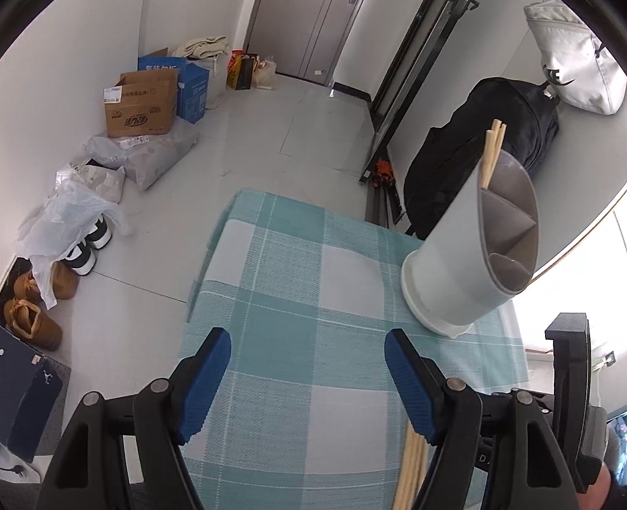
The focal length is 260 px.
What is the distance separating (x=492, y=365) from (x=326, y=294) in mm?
236

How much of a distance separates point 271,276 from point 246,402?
11.1 centimetres

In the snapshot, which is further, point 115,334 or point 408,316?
point 115,334

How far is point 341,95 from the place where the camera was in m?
1.932

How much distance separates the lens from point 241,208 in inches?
10.34

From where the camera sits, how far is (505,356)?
26.1 cm

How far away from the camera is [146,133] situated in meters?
0.728

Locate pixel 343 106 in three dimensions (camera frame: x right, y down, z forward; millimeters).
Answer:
(239, -1142, 1755)

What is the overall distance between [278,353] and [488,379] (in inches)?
10.01

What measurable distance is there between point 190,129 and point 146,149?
25.9cm

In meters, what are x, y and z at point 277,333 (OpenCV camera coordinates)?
(-0.028, 0.062, 0.198)

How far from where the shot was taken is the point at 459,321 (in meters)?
0.222

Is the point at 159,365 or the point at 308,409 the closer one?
the point at 308,409

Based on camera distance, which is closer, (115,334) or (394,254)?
(394,254)

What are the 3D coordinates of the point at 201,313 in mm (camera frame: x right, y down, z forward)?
(-88, 45, 186)

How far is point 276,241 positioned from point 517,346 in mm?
373

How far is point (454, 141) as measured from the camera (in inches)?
18.59

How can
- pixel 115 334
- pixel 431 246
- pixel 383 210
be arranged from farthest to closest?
pixel 383 210 > pixel 115 334 > pixel 431 246

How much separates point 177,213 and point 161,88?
1.474 feet

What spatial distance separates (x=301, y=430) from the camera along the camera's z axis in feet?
0.515

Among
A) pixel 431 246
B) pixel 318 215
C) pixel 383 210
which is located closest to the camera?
pixel 431 246

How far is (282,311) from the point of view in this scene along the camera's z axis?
0.211m

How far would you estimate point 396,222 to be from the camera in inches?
37.05
